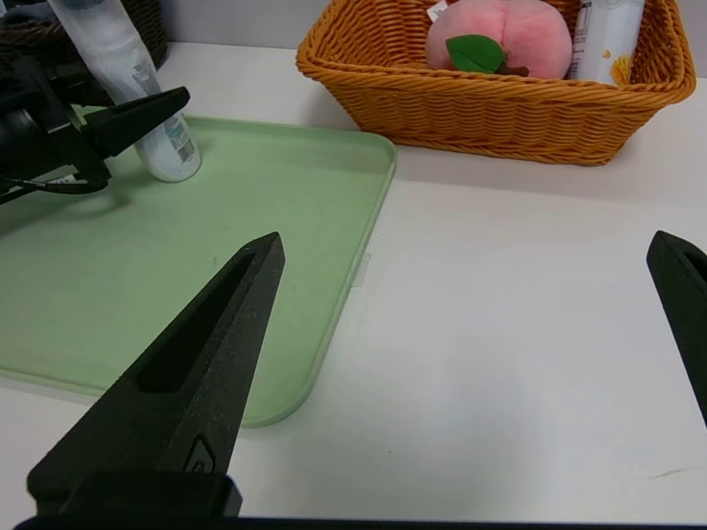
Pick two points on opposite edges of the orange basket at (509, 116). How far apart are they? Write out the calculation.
Physical size ~ 26.2 cm
Opposite edges: (321, 82), (695, 82)
Size in the image = 695 - 321 = 374 px
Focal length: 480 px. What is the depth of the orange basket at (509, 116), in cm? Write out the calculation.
Depth = focal length * physical size / size in the image = 480 * 26.2 / 374 = 33.6 cm
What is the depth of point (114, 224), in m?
0.371
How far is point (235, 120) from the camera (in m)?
0.439
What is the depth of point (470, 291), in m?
0.325
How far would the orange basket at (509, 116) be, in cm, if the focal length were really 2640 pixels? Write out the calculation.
Depth = focal length * physical size / size in the image = 2640 * 26.2 / 374 = 184.9 cm
